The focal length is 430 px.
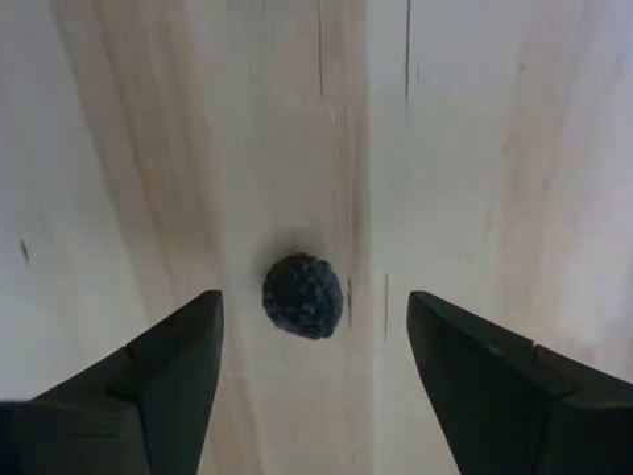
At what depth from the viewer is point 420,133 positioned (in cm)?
12.3

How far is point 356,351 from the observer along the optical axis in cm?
14.8

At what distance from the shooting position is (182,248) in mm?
120

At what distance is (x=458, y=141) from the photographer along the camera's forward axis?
0.415 ft

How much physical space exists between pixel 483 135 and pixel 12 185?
0.424ft

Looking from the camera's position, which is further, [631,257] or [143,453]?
[631,257]

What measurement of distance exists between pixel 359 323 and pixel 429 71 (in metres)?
0.079

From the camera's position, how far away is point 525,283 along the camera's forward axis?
5.98 inches

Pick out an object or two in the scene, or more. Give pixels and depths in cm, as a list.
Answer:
- dark round berry (303, 296): 11.5 cm

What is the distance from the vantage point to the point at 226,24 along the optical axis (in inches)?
4.00

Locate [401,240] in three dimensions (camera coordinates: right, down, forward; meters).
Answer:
(0.026, 0.001, 0.135)

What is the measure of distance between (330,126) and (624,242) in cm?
11.3

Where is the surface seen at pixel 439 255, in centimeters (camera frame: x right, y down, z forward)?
(3.9, 0.6, 14.0)

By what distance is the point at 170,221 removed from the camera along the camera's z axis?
11.6 cm

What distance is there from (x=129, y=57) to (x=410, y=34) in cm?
7.1

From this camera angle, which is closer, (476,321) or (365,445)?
(476,321)

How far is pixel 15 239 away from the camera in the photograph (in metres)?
0.109

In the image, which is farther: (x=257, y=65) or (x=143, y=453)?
(x=257, y=65)
